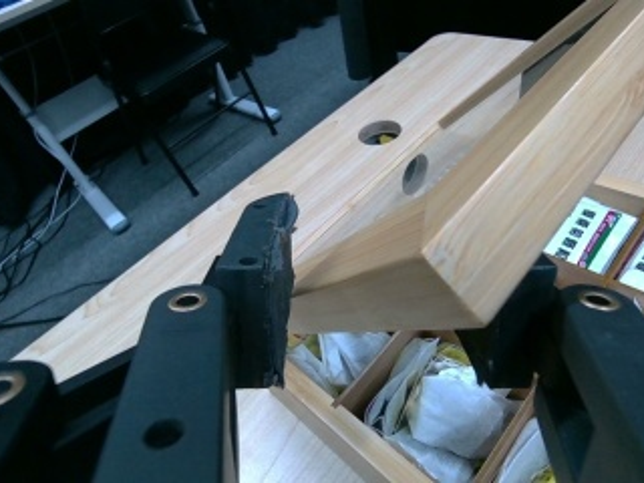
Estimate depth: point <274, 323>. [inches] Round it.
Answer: 3
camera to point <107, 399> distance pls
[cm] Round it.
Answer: 7
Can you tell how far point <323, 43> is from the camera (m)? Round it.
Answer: 2.51
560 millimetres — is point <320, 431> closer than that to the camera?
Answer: yes
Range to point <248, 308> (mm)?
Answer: 84
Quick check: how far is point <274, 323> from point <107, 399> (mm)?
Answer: 31
